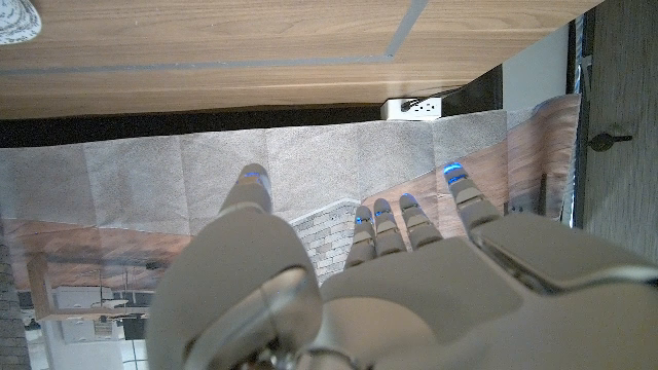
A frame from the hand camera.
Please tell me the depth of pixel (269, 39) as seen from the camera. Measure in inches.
12

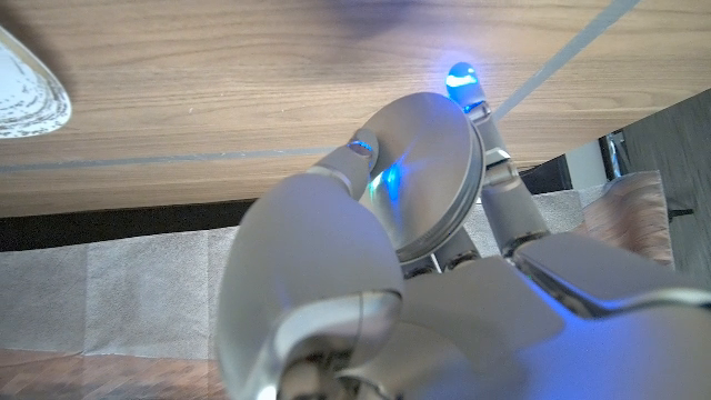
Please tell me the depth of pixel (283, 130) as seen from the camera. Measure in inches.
11

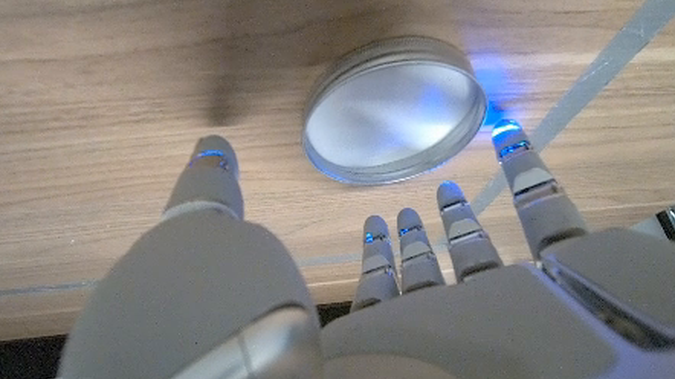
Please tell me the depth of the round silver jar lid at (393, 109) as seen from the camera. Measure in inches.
6

